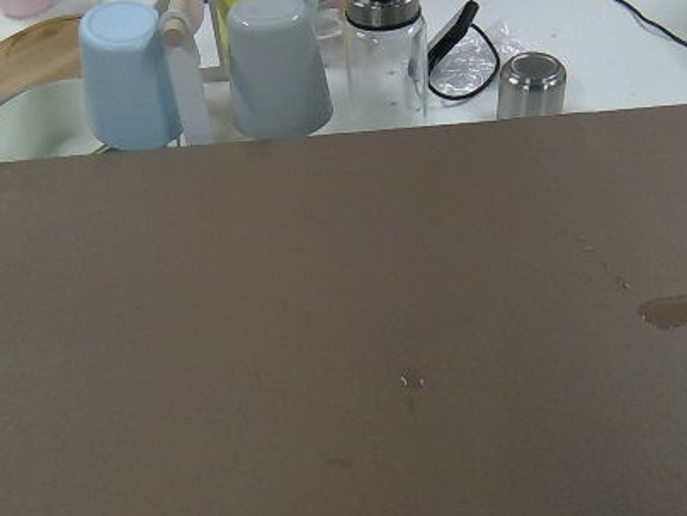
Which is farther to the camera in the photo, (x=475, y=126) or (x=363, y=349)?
(x=475, y=126)

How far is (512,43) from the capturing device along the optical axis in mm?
813

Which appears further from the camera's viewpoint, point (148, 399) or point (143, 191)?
point (143, 191)

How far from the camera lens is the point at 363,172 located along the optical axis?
1.642 ft

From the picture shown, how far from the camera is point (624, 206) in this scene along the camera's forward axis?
46.1cm

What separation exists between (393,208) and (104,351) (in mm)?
182

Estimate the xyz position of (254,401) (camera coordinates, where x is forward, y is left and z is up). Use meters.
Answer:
(0.379, 0.043, -0.069)

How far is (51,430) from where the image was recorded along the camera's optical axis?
376 mm

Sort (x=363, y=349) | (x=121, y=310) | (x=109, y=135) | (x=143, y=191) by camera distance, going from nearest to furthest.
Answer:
(x=363, y=349) → (x=121, y=310) → (x=143, y=191) → (x=109, y=135)

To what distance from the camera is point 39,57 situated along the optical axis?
835mm

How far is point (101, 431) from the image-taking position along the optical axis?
1.224ft

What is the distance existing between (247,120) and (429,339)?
247 millimetres

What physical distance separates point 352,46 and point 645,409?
324mm

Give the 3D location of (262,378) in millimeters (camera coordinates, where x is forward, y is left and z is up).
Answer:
(388, 39, -59)

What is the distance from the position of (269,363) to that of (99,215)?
164 millimetres

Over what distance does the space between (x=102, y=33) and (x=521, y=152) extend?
0.286 m

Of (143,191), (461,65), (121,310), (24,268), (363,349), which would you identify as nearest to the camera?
(363,349)

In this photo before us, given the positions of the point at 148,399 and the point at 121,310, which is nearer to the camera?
the point at 148,399

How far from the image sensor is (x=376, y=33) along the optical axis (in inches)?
21.40

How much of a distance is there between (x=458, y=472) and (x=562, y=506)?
4.6 cm

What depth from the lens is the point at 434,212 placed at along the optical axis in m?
0.469

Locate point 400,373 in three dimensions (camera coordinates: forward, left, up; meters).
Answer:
(0.384, -0.028, -0.057)

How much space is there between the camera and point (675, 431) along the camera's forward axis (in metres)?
0.348
